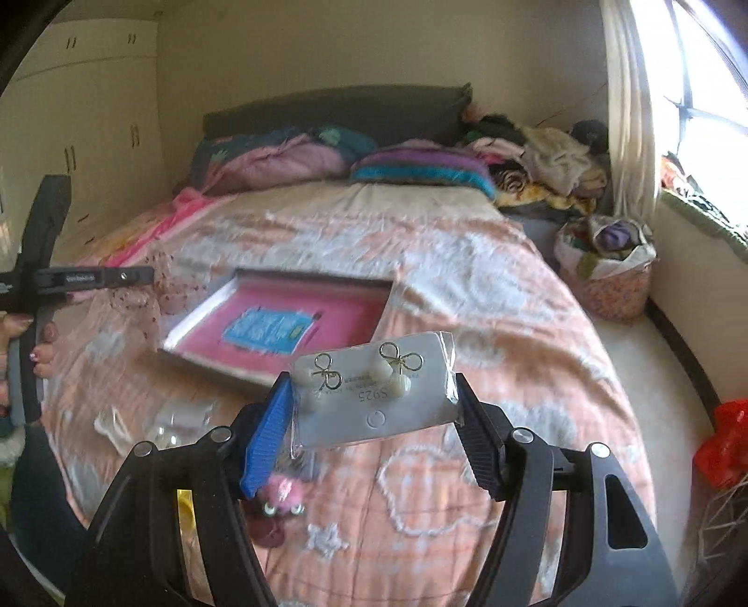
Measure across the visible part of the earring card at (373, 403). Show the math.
Real size ≈ 3.9 cm
Opposite edges: (362, 344), (380, 438)
Size in pixels = √((380 − 362)² + (438 − 344)²) = 96 px
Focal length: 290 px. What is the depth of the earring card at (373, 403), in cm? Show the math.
Depth = focal length × real size / size in pixels = 290 × 3.9 / 96 = 11.8 cm
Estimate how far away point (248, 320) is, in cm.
40.2
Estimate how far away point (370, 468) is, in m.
0.226
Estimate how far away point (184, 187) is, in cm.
130.3
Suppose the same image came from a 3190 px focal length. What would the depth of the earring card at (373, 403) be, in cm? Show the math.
Depth = focal length × real size / size in pixels = 3190 × 3.9 / 96 = 129.6 cm
